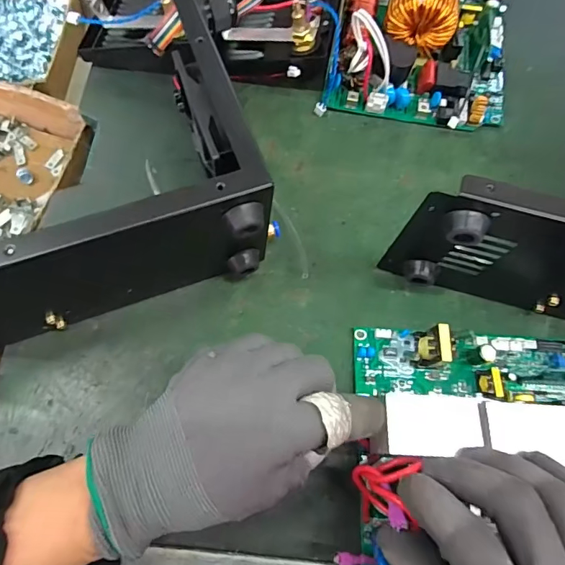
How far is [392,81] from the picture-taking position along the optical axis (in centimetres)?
39.8

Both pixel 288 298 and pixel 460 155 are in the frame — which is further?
pixel 460 155

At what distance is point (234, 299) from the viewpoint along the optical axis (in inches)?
13.55

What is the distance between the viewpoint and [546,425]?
0.870 feet

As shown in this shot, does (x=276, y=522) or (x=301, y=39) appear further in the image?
(x=301, y=39)

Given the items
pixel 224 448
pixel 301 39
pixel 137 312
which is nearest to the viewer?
pixel 224 448

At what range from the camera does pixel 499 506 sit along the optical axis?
0.20 metres

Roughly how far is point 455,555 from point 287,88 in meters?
0.38

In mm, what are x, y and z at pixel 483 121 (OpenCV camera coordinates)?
(187, -152, 412)

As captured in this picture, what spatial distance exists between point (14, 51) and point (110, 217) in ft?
1.27

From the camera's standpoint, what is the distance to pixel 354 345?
33.7 cm

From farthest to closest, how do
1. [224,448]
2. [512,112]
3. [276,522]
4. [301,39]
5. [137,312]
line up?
[512,112]
[301,39]
[137,312]
[276,522]
[224,448]

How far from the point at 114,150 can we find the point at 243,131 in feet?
0.65

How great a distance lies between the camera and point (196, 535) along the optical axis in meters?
0.29

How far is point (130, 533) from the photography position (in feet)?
0.68

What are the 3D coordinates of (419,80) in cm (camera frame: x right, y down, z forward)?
(13.0, -19.5, 41.6)

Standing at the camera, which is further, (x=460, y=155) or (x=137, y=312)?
(x=460, y=155)

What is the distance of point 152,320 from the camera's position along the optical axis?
334 mm

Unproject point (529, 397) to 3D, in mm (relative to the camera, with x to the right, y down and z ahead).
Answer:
(171, 79, 317)

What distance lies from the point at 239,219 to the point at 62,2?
1.446 feet

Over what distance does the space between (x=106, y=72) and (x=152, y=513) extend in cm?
38.8

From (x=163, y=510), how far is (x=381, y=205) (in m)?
0.29

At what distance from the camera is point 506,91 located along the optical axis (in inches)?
17.04
